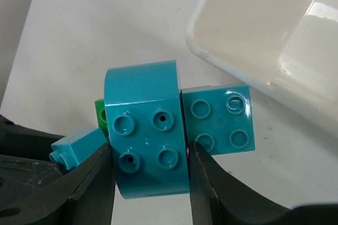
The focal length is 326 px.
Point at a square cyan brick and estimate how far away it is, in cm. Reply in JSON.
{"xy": [220, 118], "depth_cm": 14.6}
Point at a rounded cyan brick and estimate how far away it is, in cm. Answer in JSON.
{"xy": [145, 131], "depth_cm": 13.4}
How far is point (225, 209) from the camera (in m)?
0.074
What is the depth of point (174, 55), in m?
0.313
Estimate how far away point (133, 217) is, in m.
0.330
